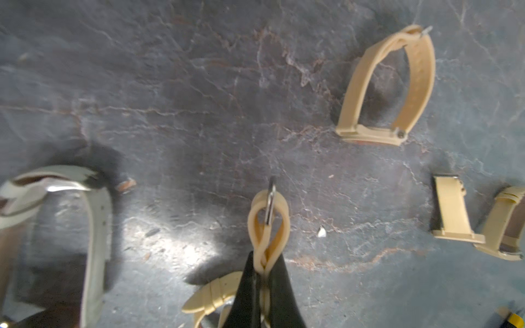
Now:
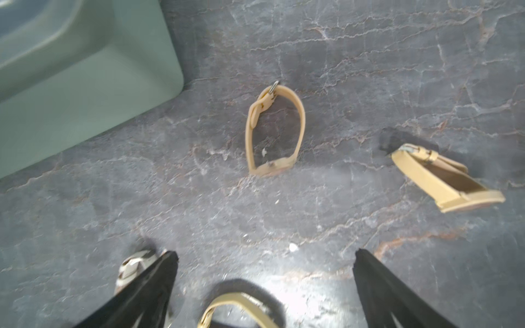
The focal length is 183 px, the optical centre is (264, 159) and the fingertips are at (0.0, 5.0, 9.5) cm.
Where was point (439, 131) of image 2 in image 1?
[460, 172]
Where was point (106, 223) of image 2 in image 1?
out of view
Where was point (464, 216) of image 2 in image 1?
[433, 242]
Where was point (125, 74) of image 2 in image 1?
out of view
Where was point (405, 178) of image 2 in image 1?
[426, 200]
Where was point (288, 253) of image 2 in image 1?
[313, 237]
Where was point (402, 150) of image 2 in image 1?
[455, 179]
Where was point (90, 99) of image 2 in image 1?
out of view
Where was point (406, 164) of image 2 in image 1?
[448, 191]
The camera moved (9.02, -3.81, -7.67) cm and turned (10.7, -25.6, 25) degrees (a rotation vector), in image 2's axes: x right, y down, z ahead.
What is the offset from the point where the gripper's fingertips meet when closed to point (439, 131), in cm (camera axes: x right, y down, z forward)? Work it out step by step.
Match in image 1: (460, 172)
Lens distortion: small
Corrected for the turn = (460, 172) rotated by (-10.7, 25.6, -25) degrees = (796, 27)
Disparity in x = 796 - 439 = 357 px
Pixels from centre = 796 - 264 = 532 px
Depth = (focal length * move right - pixels from centre * move ahead) / disparity = (183 * 9.02 - 532 * (-7.67)) / 357 = (1650.66 - (-4080.44)) / 357 = 5731.1 / 357 = 16.1 cm
Right of the camera: about 15.3 cm
Down from the camera: about -2.3 cm
From the fingertips = (right, down, depth) - fingertips = (15.3, -2.3, 16.1) - (0.0, 5.0, 9.5) = (15.3, -7.3, 6.6) cm
Between the fingers? no
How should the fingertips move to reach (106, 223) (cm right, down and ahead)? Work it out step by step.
Match in image 1: out of view, so can't triangulate
Estimated depth: about 18.5 cm
Right of the camera: about -16.0 cm
Down from the camera: about 6.1 cm
From the fingertips = (right, down, depth) - fingertips = (-16.0, 6.1, 18.5) - (0.0, 5.0, 9.5) = (-16.0, 1.1, 9.0) cm
Between the fingers? no
